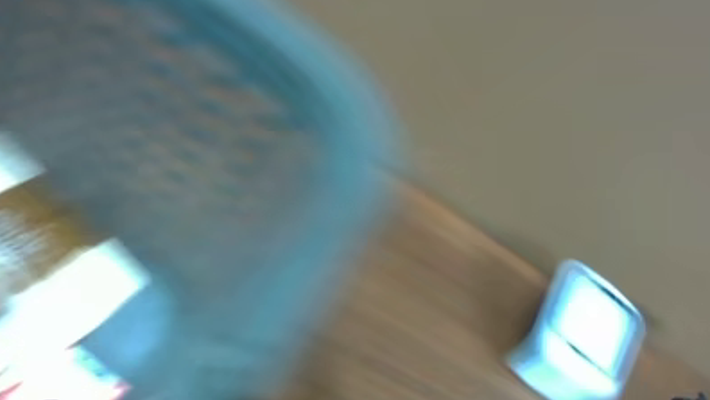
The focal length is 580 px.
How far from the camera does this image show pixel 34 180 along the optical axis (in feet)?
1.413

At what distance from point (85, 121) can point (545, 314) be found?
1.591 ft

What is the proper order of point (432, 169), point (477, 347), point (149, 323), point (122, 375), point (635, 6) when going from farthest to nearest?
1. point (432, 169)
2. point (477, 347)
3. point (635, 6)
4. point (149, 323)
5. point (122, 375)

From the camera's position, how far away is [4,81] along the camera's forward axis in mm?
394

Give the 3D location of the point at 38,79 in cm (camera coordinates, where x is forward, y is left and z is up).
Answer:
(38.3, 20.5, 7.7)

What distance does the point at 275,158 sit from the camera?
32.6cm

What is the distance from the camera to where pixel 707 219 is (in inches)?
23.20

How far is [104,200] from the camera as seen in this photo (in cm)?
42.9

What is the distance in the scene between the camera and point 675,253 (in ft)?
2.088

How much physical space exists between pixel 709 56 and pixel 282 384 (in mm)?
452

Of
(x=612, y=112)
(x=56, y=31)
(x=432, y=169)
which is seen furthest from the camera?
(x=432, y=169)

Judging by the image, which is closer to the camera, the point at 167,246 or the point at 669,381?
the point at 167,246

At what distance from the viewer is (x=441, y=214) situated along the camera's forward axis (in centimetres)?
68.4

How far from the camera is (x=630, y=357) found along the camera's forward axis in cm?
71.4

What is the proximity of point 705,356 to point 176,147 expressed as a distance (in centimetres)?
71.4

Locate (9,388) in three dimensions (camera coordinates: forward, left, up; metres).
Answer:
(0.355, 0.212, -0.116)

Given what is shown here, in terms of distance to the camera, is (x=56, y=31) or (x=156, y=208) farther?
(x=156, y=208)

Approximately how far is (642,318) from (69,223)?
0.663 meters

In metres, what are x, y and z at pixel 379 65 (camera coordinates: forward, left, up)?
(0.613, -0.025, 0.139)

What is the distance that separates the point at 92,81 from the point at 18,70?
5.9 cm

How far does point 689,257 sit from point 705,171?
0.125 metres

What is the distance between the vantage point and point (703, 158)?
1.791 ft

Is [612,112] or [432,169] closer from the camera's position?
[612,112]
